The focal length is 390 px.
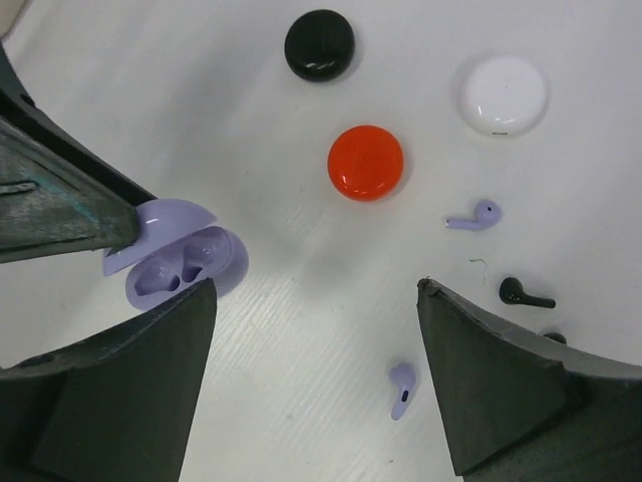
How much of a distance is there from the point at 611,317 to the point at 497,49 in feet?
0.594

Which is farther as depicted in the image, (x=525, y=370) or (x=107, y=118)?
(x=107, y=118)

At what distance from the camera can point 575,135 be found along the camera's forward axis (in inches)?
9.45

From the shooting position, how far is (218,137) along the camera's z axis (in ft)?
0.945

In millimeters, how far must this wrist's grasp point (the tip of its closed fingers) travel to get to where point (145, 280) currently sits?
66

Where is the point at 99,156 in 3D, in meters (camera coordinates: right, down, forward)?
(-0.174, -0.068, 0.306)

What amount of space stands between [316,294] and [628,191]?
20.0 cm

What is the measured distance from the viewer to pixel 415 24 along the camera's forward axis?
26.7 centimetres

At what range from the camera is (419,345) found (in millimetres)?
247

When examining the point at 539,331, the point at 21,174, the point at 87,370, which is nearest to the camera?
the point at 87,370

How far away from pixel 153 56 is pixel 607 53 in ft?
1.041

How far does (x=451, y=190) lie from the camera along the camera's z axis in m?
0.252

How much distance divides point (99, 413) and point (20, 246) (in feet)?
0.295

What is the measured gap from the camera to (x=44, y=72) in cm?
32.5

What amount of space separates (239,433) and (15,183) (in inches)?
8.17

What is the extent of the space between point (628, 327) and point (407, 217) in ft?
0.466

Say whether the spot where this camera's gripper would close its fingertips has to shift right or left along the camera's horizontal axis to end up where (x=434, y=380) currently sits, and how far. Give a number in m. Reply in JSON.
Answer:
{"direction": "right", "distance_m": 0.039}

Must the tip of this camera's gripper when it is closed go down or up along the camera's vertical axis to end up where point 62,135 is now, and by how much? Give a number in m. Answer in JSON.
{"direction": "up", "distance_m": 0.059}

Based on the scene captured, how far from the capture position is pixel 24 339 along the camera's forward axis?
305 mm

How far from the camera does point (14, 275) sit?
313 millimetres

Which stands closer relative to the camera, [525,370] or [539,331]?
[525,370]

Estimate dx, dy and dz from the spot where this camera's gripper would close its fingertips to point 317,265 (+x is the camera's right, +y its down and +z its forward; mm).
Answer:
(0, -1, 115)

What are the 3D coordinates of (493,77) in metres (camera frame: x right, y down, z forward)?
(0.105, -0.100, 0.236)

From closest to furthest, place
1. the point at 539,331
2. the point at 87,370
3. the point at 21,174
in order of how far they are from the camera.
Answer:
the point at 87,370 < the point at 21,174 < the point at 539,331

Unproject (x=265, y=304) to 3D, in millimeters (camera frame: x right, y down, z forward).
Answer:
(-38, 43, 270)

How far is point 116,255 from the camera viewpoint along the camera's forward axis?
0.136 metres

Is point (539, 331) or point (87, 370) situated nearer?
point (87, 370)
